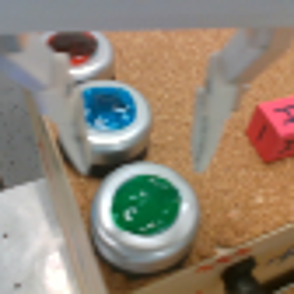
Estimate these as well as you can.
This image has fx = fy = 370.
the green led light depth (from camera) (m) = 0.217
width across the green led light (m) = 0.040
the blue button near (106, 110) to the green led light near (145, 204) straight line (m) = 0.079
